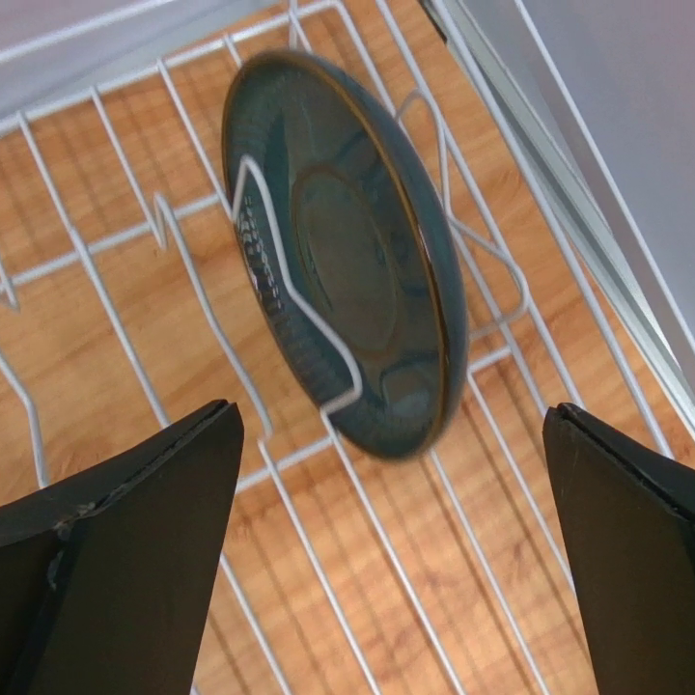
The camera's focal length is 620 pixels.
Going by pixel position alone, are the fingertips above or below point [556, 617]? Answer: above
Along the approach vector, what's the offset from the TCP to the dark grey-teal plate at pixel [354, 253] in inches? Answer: 2.4 inches
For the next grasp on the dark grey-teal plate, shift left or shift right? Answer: left
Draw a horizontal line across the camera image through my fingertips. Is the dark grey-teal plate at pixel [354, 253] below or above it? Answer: above
